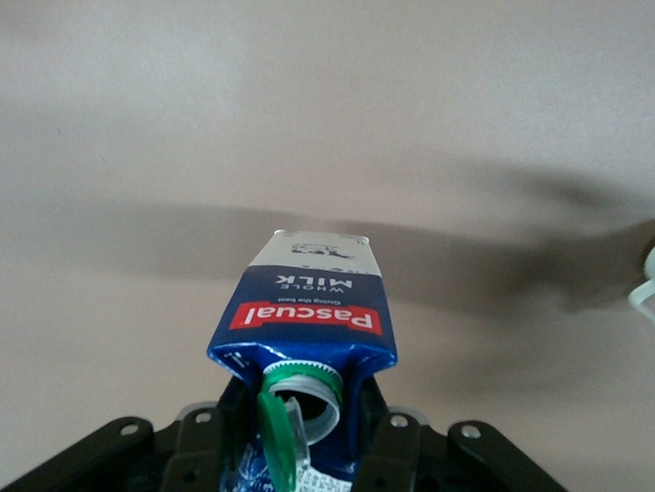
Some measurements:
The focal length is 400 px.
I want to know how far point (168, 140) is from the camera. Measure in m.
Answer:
0.39 m.
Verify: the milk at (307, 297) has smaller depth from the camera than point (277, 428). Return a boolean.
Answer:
False
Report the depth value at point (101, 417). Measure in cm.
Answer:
50 cm.
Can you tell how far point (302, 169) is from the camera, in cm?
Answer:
40 cm.
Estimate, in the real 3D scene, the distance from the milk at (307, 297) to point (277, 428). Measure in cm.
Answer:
5 cm.
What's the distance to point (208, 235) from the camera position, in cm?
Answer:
42 cm.
